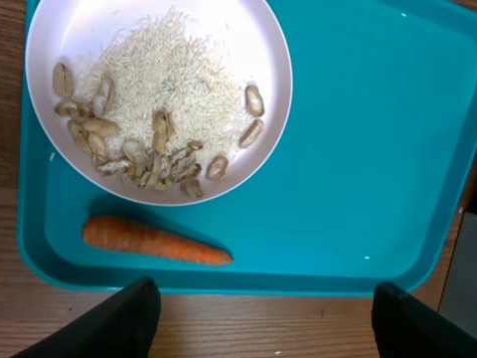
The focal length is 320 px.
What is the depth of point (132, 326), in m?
0.078
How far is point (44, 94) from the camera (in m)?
0.219
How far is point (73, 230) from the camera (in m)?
0.263
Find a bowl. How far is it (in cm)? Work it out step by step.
Location: (75, 26)
Edges: (32, 102), (290, 102)
Apparent span = 290 - 32 = 258 px
Actual span ≈ 18.4 cm
Depth = focal length × actual span / apparent span = 320 × 18.4 / 258 = 22.8 cm
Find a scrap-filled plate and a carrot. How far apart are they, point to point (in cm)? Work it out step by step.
Scrap-filled plate: at (179, 53), depth ≈ 24.1 cm
Carrot: at (112, 233), depth ≈ 24.7 cm
Offset across the image ≈ 14.6 cm
Depth offset = 24.7 - 24.1 = 0.6 cm
Distance = √(offset across the image² + depth offset²) = √(14.6² + 0.6²) = 14.6 cm
